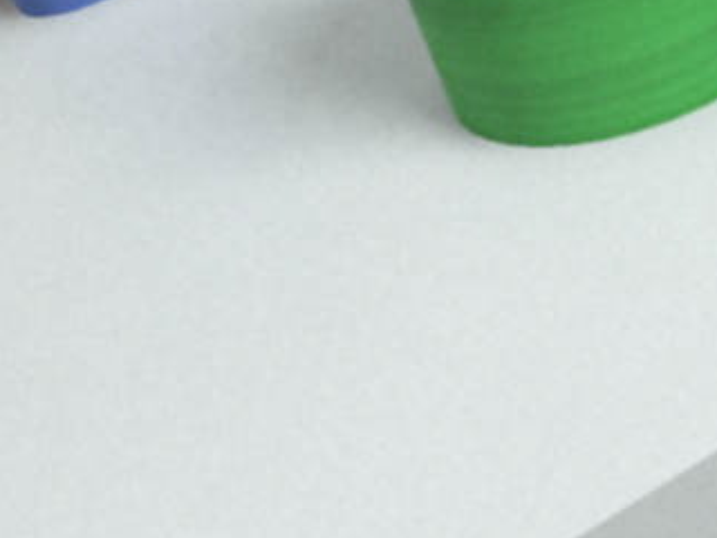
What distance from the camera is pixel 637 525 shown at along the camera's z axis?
10.97 inches

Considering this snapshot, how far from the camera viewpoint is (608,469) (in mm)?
286

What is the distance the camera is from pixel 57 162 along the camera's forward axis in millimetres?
472

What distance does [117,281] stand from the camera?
0.40m

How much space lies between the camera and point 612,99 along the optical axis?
36.8 cm
